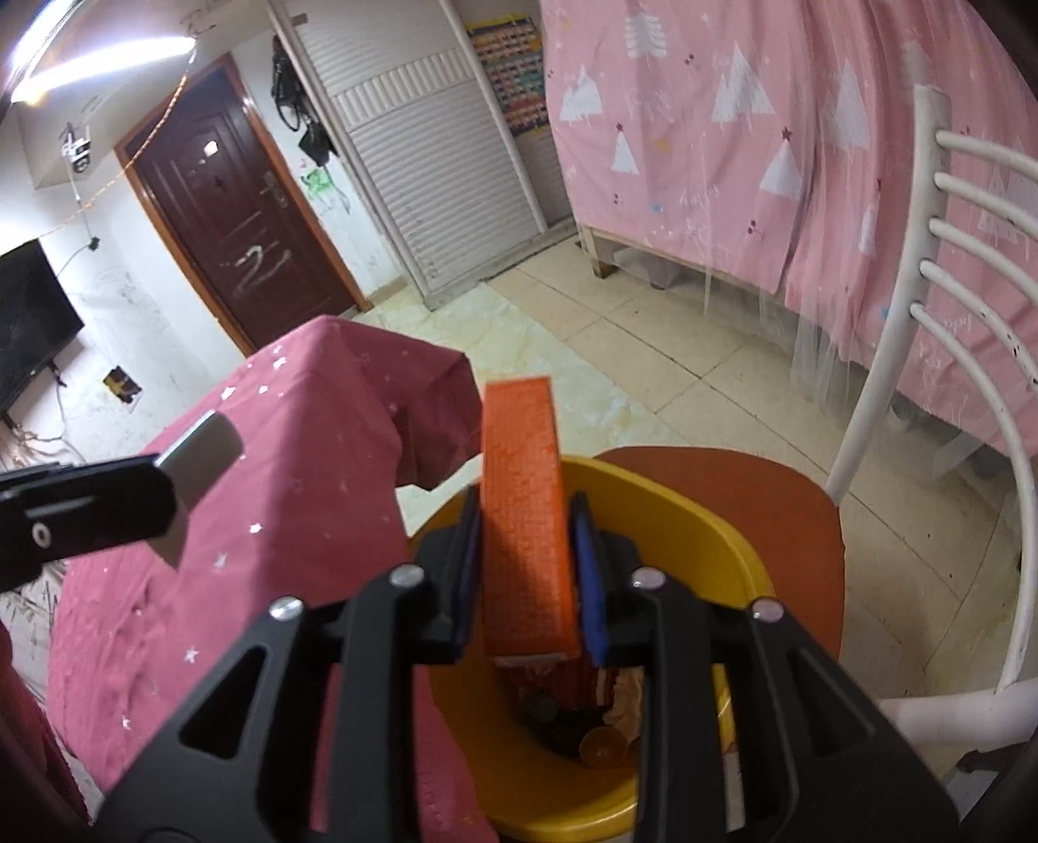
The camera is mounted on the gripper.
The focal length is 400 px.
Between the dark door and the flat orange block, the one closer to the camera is the flat orange block.
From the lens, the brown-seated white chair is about 40.0 centimeters away.
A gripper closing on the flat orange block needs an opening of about 2.3 centimeters.
